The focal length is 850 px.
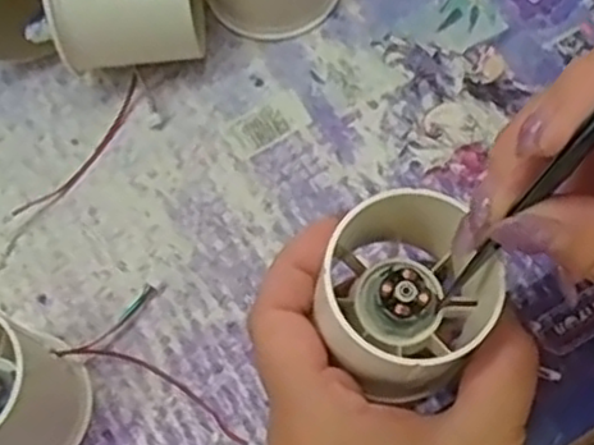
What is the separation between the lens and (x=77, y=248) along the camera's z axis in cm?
34.0

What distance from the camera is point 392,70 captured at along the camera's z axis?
1.146 feet

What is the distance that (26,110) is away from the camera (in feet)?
1.203

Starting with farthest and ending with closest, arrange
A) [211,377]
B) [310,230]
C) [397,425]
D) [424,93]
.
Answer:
1. [424,93]
2. [211,377]
3. [310,230]
4. [397,425]

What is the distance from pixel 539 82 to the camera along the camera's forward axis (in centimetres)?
34.0

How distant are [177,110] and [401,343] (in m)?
0.152

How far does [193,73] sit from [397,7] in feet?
0.289

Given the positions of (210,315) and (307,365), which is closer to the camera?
(307,365)

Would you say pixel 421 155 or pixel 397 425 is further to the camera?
pixel 421 155

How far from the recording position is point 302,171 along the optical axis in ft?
1.110

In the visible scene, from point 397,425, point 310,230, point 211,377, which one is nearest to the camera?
point 397,425

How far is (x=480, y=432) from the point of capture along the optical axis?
0.237 m

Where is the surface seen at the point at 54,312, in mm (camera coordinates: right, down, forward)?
(-89, 34, 330)

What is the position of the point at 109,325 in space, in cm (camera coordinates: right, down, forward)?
(-6.9, 3.8, 32.4)

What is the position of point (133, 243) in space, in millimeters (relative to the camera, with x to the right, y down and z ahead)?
(-62, 9, 337)

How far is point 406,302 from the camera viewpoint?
0.817ft

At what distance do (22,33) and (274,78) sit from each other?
0.311 feet

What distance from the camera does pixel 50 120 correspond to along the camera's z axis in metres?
0.363

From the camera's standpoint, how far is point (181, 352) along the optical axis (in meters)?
0.317

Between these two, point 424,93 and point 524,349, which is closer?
point 524,349

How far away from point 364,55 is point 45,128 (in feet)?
0.430

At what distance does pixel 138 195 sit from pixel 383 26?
12.0 centimetres
